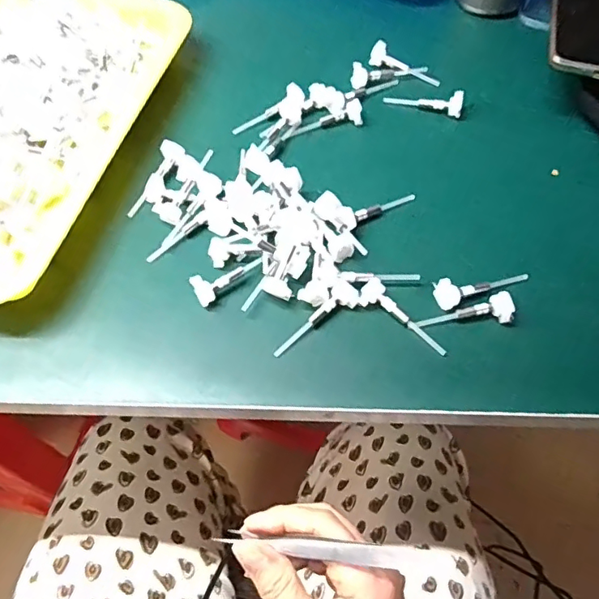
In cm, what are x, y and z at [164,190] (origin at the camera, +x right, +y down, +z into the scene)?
(-10.0, -8.0, 39.2)

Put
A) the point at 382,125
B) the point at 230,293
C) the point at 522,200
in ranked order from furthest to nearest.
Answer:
the point at 382,125, the point at 522,200, the point at 230,293

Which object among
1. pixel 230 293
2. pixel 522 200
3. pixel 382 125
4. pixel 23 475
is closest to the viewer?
pixel 230 293

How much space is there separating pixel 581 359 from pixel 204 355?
0.773 ft

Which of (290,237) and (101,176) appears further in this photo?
(101,176)

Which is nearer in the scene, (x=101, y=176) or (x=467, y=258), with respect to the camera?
(x=467, y=258)

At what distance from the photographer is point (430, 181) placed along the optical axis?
0.40 m

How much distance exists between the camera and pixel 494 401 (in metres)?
0.30

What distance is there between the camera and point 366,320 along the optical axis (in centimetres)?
33.4

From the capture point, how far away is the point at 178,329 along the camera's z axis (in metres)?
0.34

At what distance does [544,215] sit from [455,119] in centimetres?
11.3

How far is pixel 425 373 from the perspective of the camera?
31.1cm

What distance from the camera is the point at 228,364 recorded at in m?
0.32

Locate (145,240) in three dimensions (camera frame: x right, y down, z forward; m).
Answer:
(-0.109, -0.040, 0.370)

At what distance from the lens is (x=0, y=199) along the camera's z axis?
0.37m

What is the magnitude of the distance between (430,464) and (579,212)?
289mm

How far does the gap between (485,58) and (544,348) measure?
296mm

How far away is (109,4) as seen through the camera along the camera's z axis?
477 millimetres

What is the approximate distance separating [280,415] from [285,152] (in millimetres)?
212

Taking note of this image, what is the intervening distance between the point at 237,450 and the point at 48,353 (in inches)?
27.64

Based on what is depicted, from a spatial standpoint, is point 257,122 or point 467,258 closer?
point 467,258

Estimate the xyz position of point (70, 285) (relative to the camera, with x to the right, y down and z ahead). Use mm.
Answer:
(-157, -8, 357)

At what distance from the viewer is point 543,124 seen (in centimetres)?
42.7
